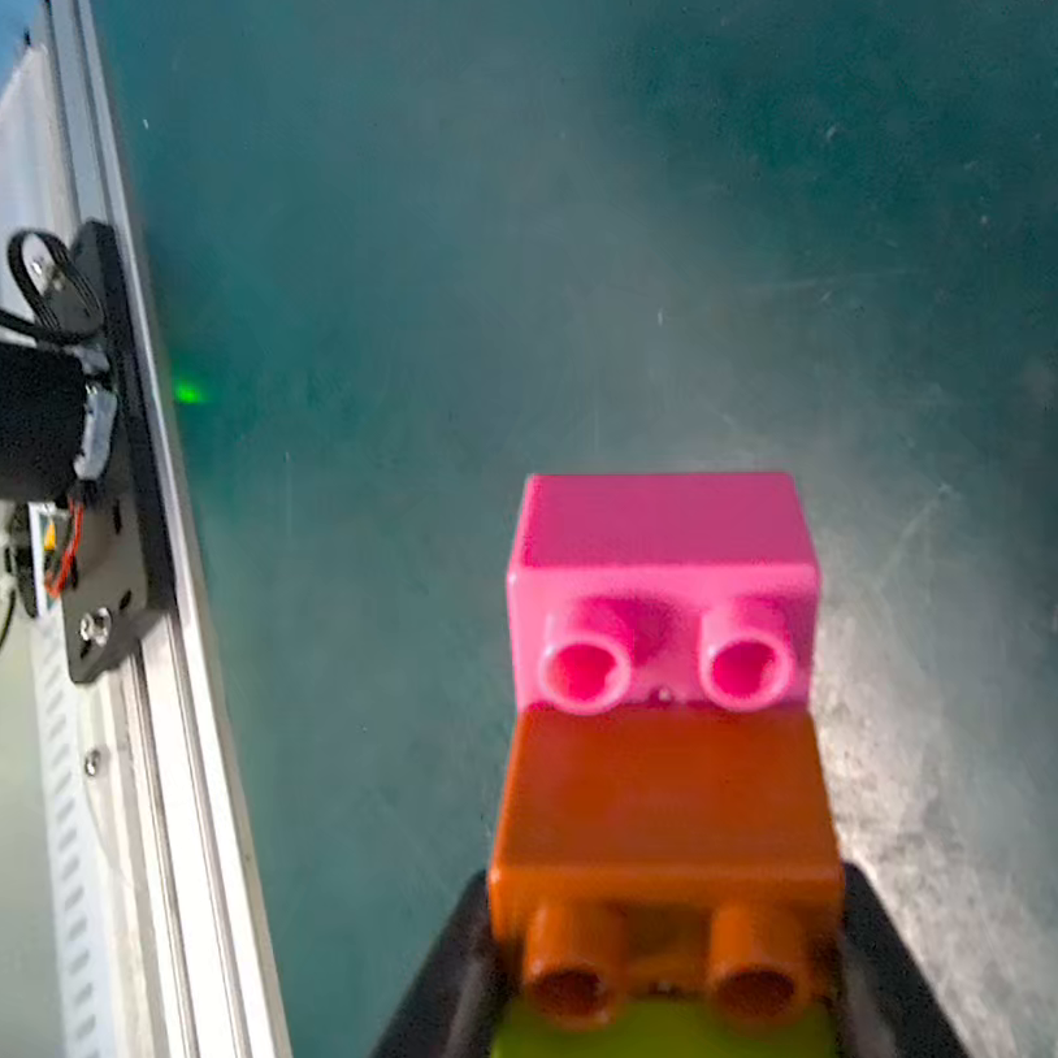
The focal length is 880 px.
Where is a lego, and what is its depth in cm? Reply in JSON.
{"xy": [660, 572], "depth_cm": 8.9}
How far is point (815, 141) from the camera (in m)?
0.193
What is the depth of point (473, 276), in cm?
25.4
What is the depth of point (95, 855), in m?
0.340
